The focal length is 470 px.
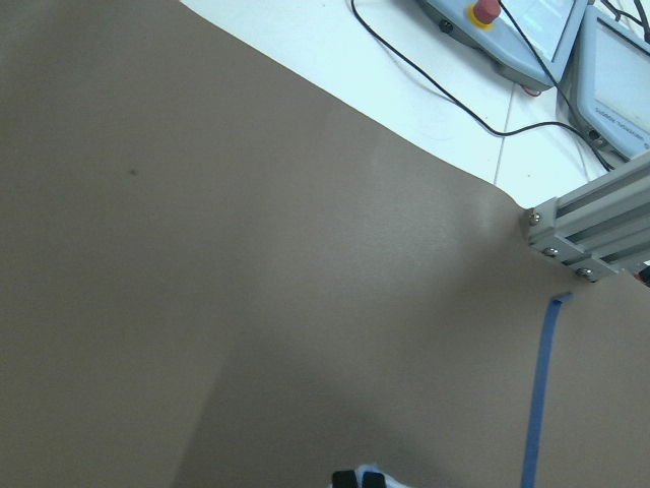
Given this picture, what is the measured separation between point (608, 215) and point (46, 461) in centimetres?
32.1

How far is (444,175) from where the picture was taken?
13.07 inches

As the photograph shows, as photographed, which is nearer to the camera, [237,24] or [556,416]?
[556,416]

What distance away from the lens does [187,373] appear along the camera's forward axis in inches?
8.85

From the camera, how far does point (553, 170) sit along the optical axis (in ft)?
1.817

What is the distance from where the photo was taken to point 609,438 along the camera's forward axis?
313 millimetres

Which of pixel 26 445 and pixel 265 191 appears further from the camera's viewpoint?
pixel 265 191

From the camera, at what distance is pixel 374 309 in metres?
0.275

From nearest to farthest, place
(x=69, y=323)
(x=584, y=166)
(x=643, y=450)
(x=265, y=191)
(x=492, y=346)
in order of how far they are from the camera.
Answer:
(x=69, y=323)
(x=265, y=191)
(x=492, y=346)
(x=643, y=450)
(x=584, y=166)

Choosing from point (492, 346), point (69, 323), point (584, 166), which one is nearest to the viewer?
point (69, 323)

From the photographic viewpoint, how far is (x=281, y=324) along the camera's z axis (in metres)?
0.251

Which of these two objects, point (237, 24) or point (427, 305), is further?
point (237, 24)

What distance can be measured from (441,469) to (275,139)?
0.693ft

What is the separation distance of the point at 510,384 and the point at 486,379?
18mm

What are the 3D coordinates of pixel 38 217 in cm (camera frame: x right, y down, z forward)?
(-13.5, -1.4, 22.2)

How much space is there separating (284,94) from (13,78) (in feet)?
0.483

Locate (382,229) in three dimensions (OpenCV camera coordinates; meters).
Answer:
(0.036, -0.011, 0.297)

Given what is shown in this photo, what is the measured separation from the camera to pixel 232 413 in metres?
0.227

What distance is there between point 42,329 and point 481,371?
23.9 centimetres

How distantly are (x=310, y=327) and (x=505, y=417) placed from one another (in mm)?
135

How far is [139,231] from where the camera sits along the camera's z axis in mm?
238

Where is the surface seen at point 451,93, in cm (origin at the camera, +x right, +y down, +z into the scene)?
(14.1, -17.2, 52.9)

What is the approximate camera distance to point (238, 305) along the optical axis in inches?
9.66
